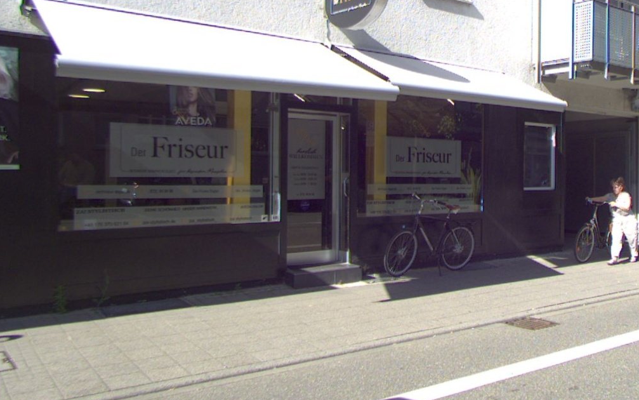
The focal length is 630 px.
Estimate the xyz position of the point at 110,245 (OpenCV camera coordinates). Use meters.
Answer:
(-2.28, 0.47, 7.53)

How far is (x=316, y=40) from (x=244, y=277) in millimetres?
3088

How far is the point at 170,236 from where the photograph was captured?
7.74 m

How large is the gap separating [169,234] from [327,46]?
10.2 ft

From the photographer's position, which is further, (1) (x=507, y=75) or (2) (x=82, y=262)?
(1) (x=507, y=75)

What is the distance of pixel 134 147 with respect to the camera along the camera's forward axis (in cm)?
760

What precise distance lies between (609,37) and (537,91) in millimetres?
2049

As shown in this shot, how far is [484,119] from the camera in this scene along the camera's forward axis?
1025 cm

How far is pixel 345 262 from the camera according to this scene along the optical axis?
9.07 metres

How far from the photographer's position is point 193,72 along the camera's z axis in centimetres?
590

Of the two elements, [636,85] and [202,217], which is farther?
[636,85]

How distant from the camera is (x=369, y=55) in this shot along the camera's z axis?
845cm

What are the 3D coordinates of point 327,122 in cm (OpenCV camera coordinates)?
(14, -113, 961)

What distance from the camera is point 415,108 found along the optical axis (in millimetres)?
11633

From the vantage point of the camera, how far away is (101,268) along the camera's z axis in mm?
7413

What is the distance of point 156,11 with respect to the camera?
7452mm

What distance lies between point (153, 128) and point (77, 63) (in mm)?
2227

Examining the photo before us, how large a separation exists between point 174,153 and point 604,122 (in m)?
10.9

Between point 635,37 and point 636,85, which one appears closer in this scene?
point 635,37

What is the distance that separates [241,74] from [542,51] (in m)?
6.73

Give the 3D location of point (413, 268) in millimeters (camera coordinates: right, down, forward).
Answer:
(1434, 1013, 9552)

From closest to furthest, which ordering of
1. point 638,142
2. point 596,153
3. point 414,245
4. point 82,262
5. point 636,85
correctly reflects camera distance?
point 82,262, point 414,245, point 636,85, point 638,142, point 596,153

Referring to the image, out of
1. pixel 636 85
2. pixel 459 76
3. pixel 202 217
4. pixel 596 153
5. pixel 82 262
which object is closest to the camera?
pixel 82 262
